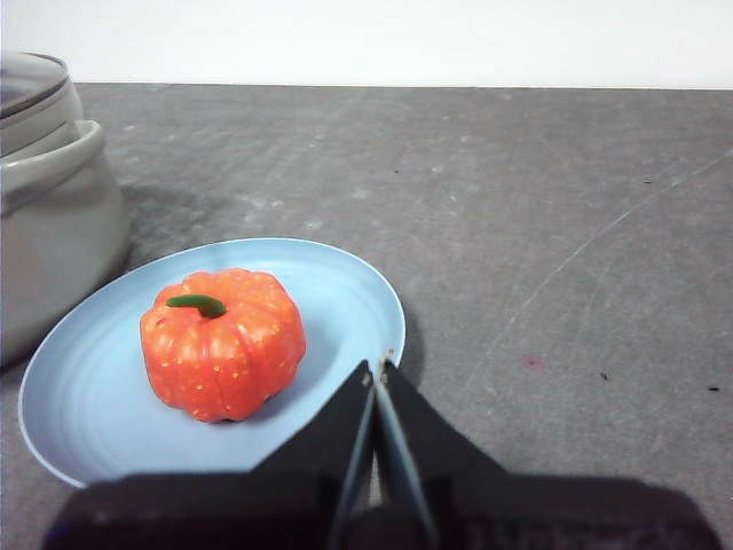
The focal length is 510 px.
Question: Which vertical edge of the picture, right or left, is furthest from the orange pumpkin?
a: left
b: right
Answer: b

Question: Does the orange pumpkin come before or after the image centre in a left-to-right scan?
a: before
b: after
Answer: a

